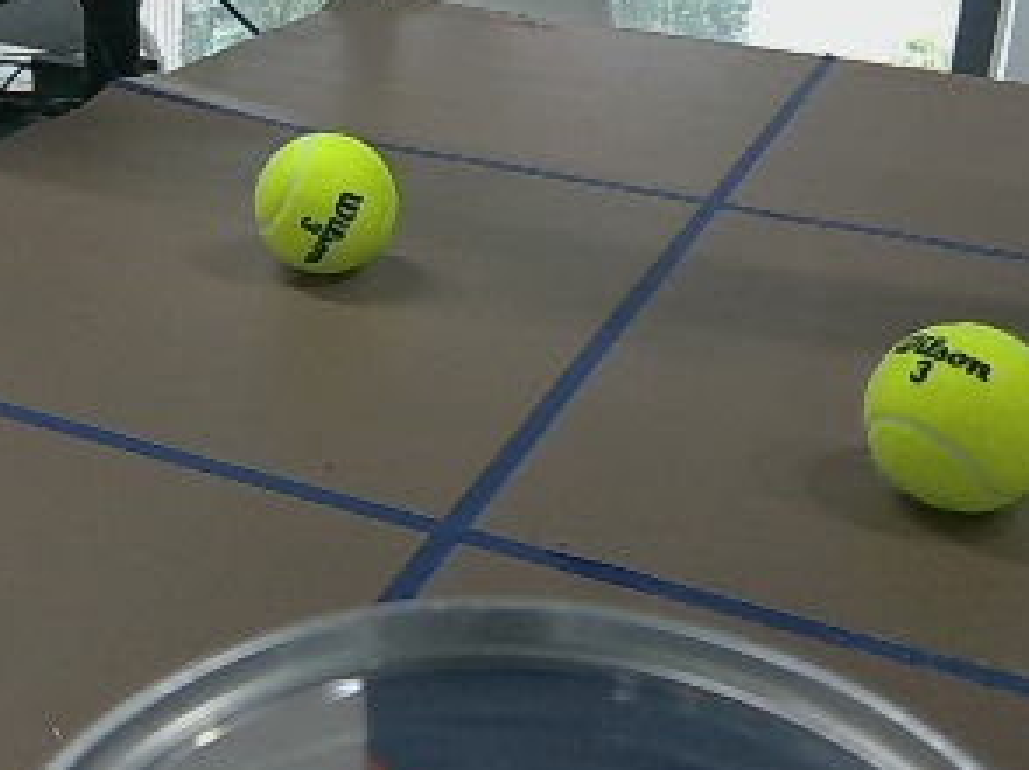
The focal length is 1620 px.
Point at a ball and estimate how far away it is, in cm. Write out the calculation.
Position in the image: (964, 404)
Endpoints: (966, 323), (966, 512)
Size in the image = 512 - 323 = 189 px
Actual size ≈ 6.7 cm
Distance from the camera = focal length * actual size / size in the image = 1620 * 6.7 / 189 = 57.4 cm
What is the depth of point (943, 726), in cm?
47.5
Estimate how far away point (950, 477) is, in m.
0.571
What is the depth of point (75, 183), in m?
0.889
